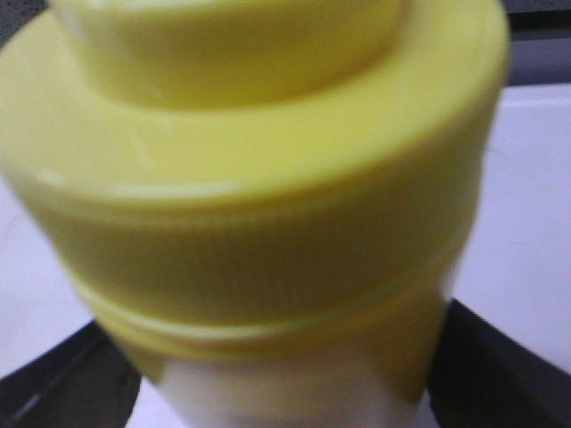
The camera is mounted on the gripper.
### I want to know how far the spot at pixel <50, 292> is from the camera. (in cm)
About 24.7 cm

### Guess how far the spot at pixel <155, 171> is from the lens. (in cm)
About 12.0 cm

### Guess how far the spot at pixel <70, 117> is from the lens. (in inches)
About 5.5 in

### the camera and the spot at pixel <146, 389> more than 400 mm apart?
Nope

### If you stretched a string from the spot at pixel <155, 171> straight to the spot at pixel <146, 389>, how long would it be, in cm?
About 13.0 cm

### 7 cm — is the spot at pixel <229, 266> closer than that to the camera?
Nope

